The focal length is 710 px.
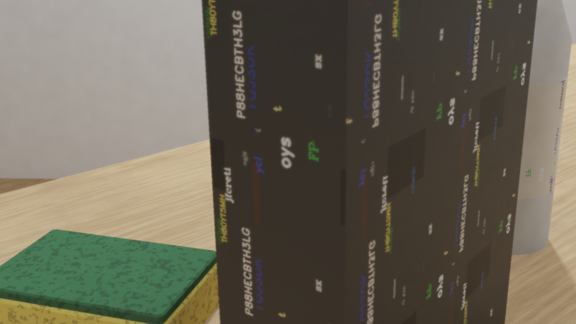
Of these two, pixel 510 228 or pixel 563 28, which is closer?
pixel 510 228

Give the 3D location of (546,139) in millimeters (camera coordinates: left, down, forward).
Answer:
(-161, -14, 444)

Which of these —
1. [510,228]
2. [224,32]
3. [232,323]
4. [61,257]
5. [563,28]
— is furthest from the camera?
[563,28]

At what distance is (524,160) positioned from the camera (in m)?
0.45

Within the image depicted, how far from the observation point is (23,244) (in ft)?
1.62

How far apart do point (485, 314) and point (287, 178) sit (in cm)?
17.1

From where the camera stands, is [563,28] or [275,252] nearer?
[275,252]

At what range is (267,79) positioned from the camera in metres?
0.23

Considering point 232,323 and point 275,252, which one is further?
point 232,323

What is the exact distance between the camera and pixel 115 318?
1.160 feet

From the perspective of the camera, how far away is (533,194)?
45.5 centimetres

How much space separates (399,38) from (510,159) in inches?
5.34

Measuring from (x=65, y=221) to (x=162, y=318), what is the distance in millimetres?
216

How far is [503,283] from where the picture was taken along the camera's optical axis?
1.212 ft

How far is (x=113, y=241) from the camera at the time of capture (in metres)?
0.42

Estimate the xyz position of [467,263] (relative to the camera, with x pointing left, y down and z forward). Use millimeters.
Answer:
(-81, 45, 320)

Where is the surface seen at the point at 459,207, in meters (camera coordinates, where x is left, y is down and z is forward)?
(-0.072, 0.019, 0.300)

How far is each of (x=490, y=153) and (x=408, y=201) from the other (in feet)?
0.25

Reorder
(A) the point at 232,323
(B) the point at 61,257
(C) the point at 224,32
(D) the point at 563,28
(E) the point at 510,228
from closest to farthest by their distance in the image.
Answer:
(C) the point at 224,32 → (A) the point at 232,323 → (E) the point at 510,228 → (B) the point at 61,257 → (D) the point at 563,28

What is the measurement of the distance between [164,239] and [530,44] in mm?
282

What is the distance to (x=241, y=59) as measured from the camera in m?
0.23

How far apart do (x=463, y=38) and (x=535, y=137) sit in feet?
0.64

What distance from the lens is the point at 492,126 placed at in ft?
1.02
